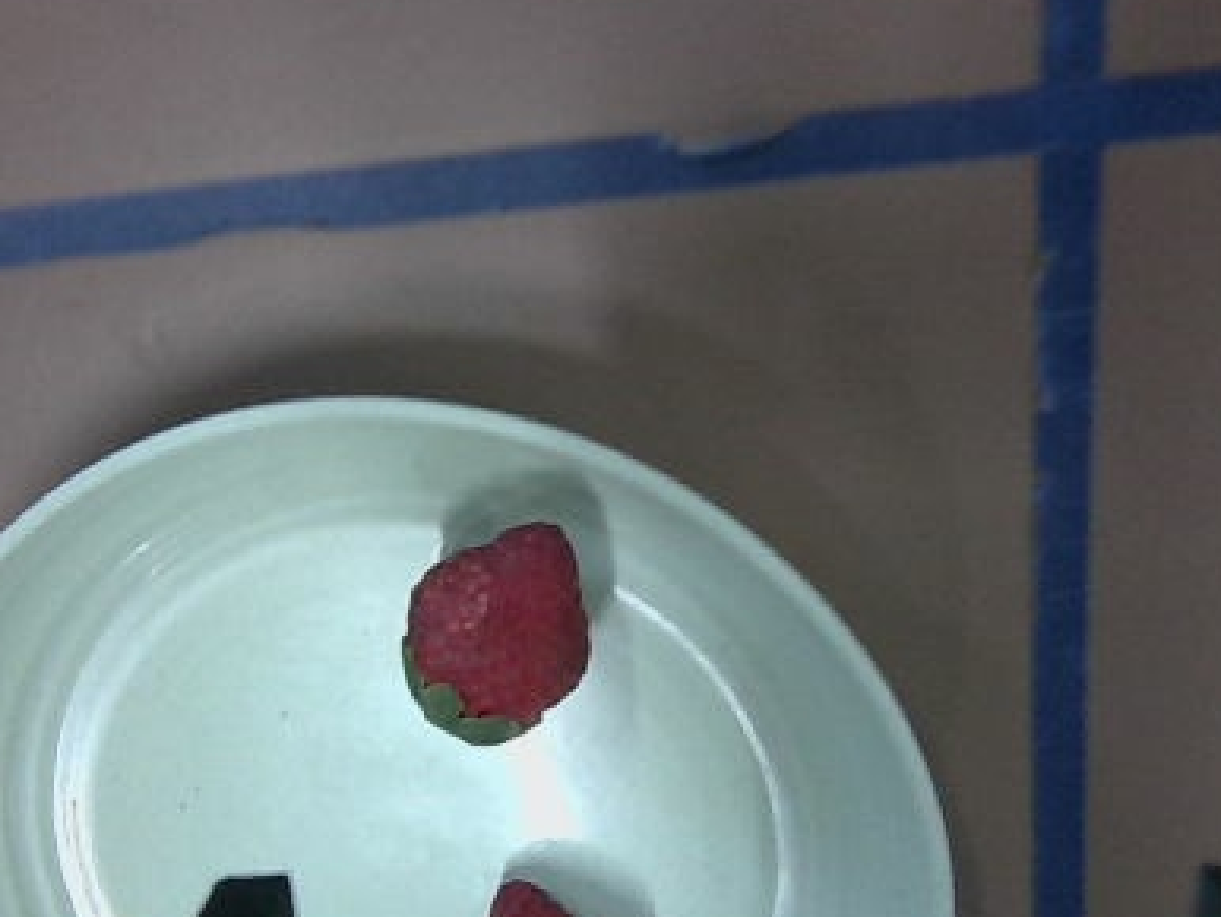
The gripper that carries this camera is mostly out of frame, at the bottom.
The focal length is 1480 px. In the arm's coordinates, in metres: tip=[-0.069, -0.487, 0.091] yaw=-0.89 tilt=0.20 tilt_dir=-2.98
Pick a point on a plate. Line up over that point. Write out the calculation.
Plate: at (153, 703)
Where the gripper would land: (769, 584)
Gap right in the image ≈ -0.115 m
Gap up in the image ≈ -0.031 m
Image right, in the arm's axes = (cos(yaw), sin(yaw)) = (cos(-0.89), sin(-0.89)) = (0.629, -0.777)
Image up, in the arm's axes = (-sin(yaw), cos(yaw)) = (0.777, 0.629)
Move = gap right · image right + gap up · image up = -0.115 · (0.629, -0.777) + (-0.031) · (0.777, 0.629) = (-0.096, 0.070) m
New position = tip + move = (-0.069, -0.487) + (-0.096, 0.070) = (-0.165, -0.417) m
Length of the move = √((-0.096)² + 0.070²) = 0.119 m
Lined up before moving (within 0.02 m)? 0.119 ≥ 0.02, so no
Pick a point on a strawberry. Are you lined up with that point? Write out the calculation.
Strawberry: at (498, 646)
Where the gripper would land: (769, 584)
Gap right in the image ≈ -0.043 m
Gap up in the image ≈ -0.006 m
Image right, in the arm's axes = (cos(yaw), sin(yaw)) = (cos(-0.89), sin(-0.89)) = (0.629, -0.777)
Image up, in the arm's axes = (-sin(yaw), cos(yaw)) = (0.777, 0.629)
Move = gap right · image right + gap up · image up = -0.043 · (0.629, -0.777) + (-0.006) · (0.777, 0.629) = (-0.032, 0.030) m
New position = tip + move = (-0.069, -0.487) + (-0.032, 0.030) = (-0.101, -0.457) m
Length of the move = √((-0.032)² + 0.030²) = 0.044 m
Lined up (within 0.02 m)? 0.044 ≥ 0.02, so no
